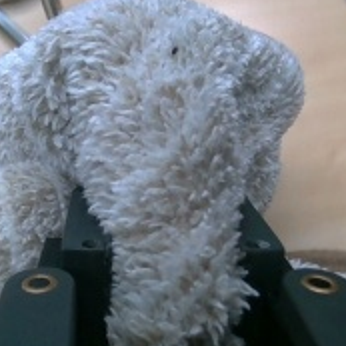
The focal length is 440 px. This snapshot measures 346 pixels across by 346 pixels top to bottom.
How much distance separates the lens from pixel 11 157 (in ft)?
0.337

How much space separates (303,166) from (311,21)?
0.133 meters

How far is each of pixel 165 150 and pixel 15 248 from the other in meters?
0.040

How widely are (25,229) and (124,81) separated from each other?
3.9 centimetres

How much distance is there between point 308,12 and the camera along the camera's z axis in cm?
30.6

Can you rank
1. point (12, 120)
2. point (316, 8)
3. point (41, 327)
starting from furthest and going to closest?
point (316, 8)
point (12, 120)
point (41, 327)

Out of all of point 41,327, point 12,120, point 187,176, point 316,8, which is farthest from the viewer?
point 316,8

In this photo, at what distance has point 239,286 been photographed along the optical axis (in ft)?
0.253

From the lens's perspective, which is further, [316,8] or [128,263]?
[316,8]

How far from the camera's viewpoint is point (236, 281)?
77 mm

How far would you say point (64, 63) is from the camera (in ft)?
0.309

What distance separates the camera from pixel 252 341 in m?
0.079

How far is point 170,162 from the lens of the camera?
8.1cm

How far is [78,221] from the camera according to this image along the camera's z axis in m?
0.083

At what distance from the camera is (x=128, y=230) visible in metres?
0.079

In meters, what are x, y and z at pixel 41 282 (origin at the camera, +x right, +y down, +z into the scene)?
(-0.023, 0.019, 0.072)

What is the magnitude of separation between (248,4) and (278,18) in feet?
0.101

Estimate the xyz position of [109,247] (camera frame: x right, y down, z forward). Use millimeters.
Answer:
(-12, 14, 79)

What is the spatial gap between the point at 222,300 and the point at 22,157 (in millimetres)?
58

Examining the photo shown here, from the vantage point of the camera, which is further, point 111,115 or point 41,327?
point 111,115

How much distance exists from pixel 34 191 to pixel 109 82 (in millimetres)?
30

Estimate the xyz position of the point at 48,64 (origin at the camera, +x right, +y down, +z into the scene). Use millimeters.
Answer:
(-28, -24, 95)

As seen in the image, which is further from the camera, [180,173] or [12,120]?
[12,120]
